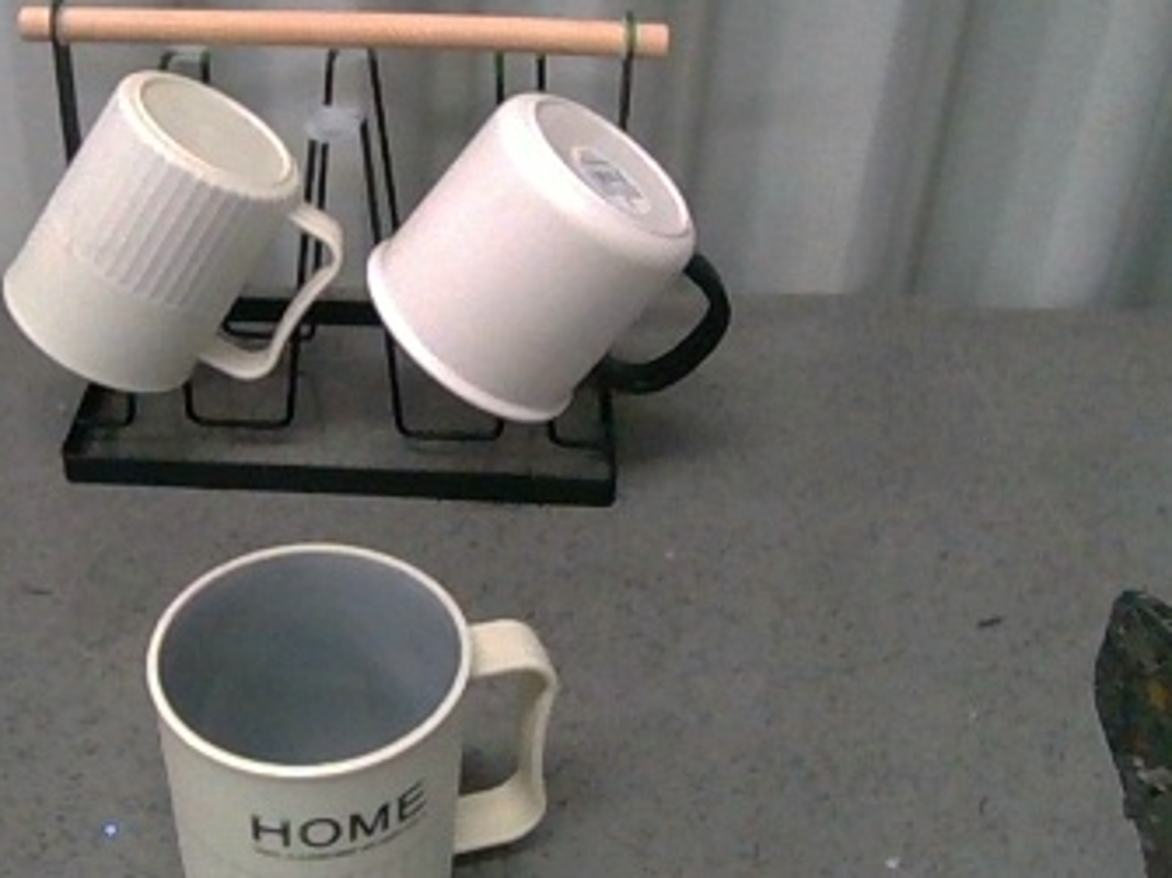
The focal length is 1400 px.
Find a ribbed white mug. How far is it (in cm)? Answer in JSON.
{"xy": [162, 239], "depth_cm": 49.4}
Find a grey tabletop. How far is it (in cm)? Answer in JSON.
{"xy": [872, 512], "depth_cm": 55.6}
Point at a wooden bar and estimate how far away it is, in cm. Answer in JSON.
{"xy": [351, 29], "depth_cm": 53.9}
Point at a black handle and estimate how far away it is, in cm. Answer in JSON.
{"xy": [680, 351], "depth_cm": 53.4}
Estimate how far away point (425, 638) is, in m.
0.39
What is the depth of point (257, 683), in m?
0.41
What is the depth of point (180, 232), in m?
0.49
